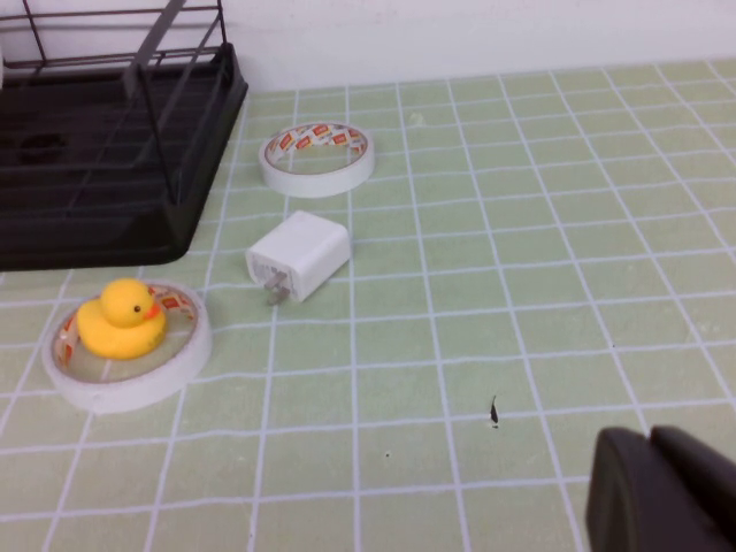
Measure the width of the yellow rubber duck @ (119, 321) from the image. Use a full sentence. The yellow rubber duck @ (119, 321) has a width of 0.043 m.
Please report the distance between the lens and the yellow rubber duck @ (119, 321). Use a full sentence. From where the picture was taken, the yellow rubber duck @ (119, 321) is about 0.368 m away.
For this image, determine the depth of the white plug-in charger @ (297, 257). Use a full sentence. In camera coordinates, the white plug-in charger @ (297, 257) has a depth of 0.403 m.
